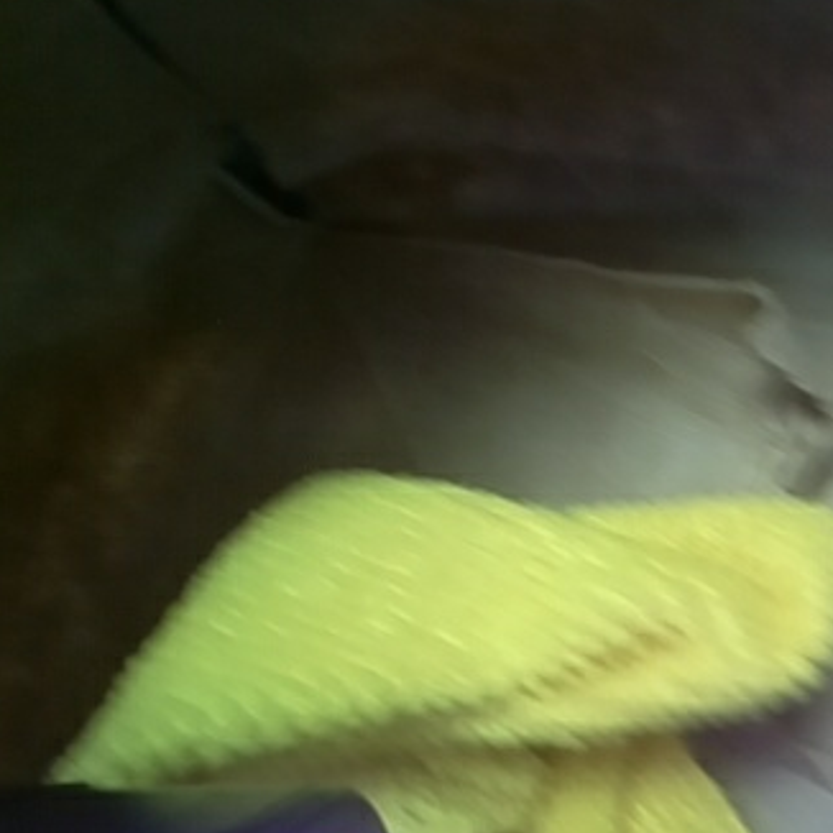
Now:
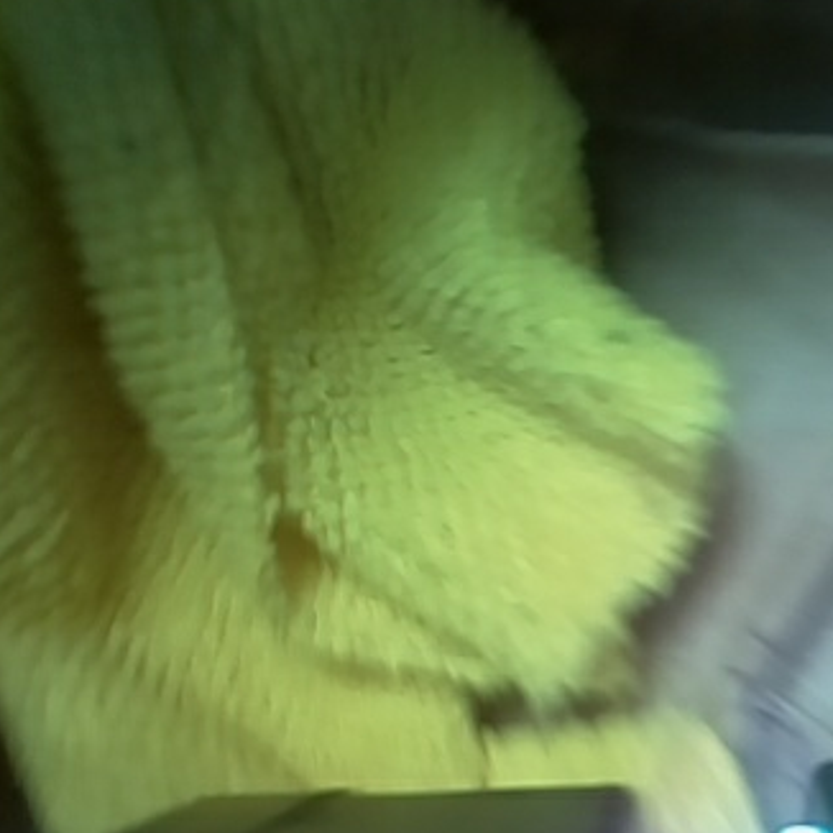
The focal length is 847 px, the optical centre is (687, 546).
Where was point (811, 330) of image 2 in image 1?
[699, 411]
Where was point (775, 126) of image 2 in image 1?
[655, 247]
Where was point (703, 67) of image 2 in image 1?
[594, 205]
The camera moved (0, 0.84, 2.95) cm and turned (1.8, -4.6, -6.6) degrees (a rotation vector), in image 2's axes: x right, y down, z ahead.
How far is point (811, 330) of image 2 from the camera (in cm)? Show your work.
Same point in image 1: (699, 411)
Lens distortion: small
Without the rotation = (699, 411) rotated by (-1.8, 4.6, 6.6) degrees = (781, 444)
Disparity in y = 444 - 330 = 114 px
Pixels from centre = 444 - 546 = -102 px
Depth = (focal length * move down - pixels from centre * move ahead) / disparity = (847 * 0.84 - (-102) * 2.95) / 114 = (711.48 - (-300.9)) / 114 = 1012.38 / 114 = 8.9 cm
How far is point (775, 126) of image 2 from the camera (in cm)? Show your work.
Same point in image 1: (655, 247)
Lens distortion: too large to triangulate
Estimated depth: about 9.5 cm
